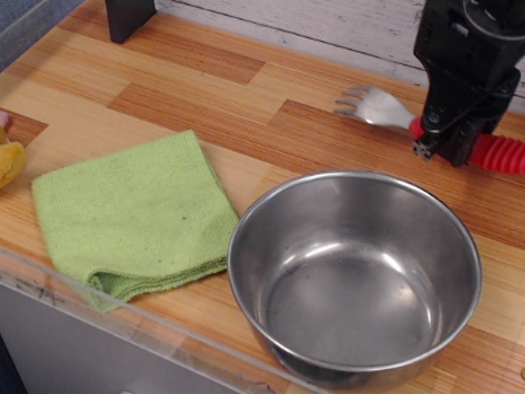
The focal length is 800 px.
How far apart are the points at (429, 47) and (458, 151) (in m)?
0.061
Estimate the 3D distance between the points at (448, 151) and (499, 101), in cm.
3.9
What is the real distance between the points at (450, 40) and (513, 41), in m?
0.037
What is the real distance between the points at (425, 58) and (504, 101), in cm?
5.8
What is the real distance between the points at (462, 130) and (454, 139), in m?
0.011
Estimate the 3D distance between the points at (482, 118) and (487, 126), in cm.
4.8
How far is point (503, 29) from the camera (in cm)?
36.9
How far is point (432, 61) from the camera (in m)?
0.417
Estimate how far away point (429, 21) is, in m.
0.400
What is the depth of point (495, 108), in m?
0.450
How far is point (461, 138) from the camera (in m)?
0.425
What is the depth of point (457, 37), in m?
0.394
